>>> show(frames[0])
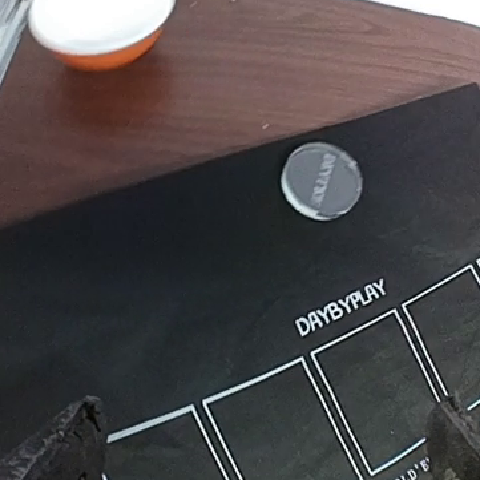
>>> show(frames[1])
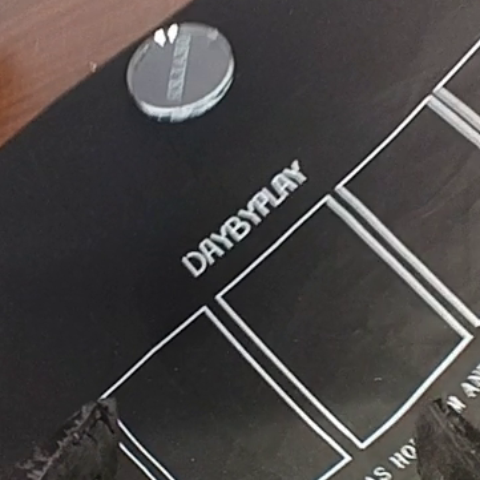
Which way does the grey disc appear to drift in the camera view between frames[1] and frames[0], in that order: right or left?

right

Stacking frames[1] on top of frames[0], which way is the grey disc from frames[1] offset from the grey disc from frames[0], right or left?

left

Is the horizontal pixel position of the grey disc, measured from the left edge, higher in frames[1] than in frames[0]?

no

